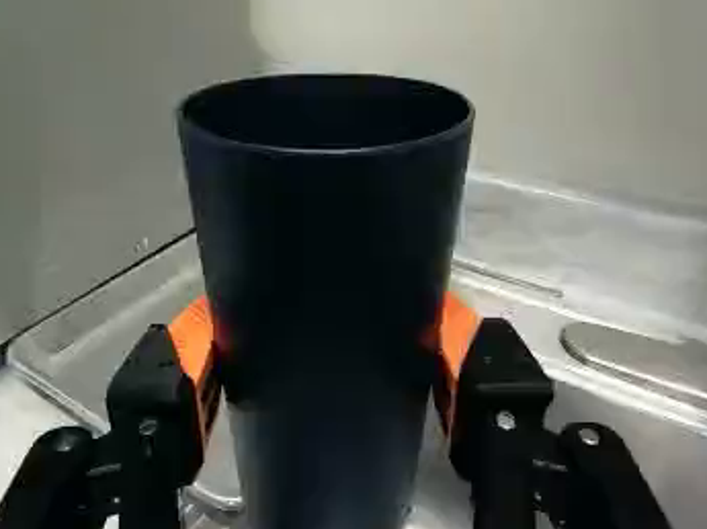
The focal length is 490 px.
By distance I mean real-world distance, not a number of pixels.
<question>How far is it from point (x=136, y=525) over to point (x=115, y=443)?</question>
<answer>26mm</answer>
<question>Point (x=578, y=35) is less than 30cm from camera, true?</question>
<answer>no</answer>
